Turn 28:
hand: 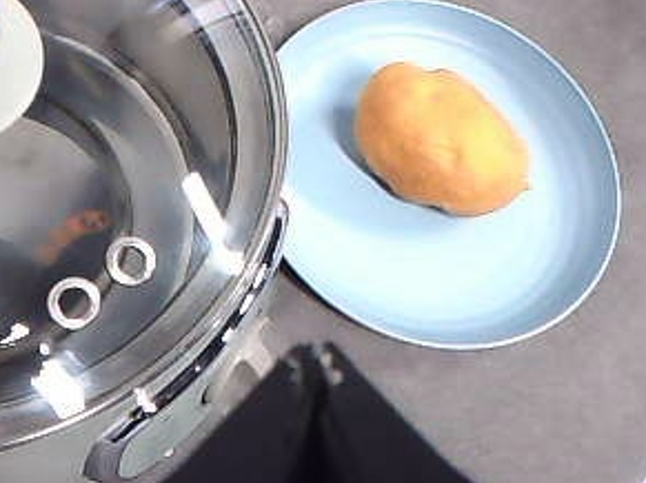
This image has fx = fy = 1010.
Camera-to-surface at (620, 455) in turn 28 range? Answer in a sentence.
The z-distance from the camera to the surface at (620, 455) in turn 28 is 500mm.
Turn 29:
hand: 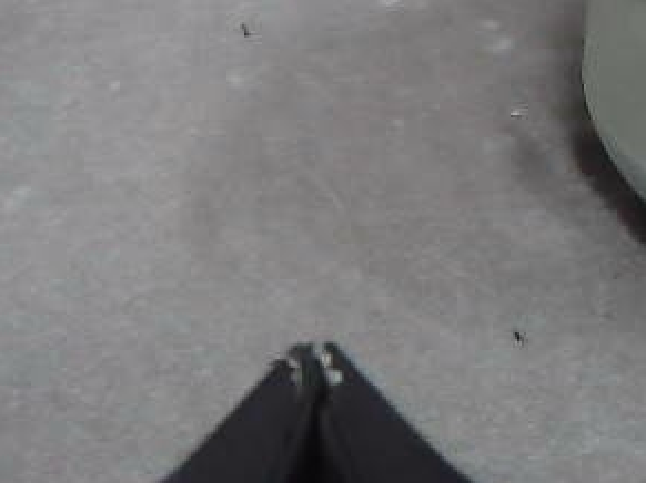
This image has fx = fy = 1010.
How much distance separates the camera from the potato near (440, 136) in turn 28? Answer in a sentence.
The distance between the lens and the potato near (440, 136) in turn 28 is 491mm.
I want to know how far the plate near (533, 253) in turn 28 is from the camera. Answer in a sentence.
The distance between the lens and the plate near (533, 253) in turn 28 is 526mm.
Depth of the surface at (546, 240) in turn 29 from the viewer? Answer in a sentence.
The surface at (546, 240) in turn 29 appears at a camera distance of 342mm.
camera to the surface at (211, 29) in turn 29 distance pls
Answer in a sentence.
The distance from the camera to the surface at (211, 29) in turn 29 is 512mm.
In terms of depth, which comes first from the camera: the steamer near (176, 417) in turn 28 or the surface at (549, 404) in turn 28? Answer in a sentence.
Of the steamer near (176, 417) in turn 28 and the surface at (549, 404) in turn 28, the shallower in depth is the steamer near (176, 417) in turn 28.
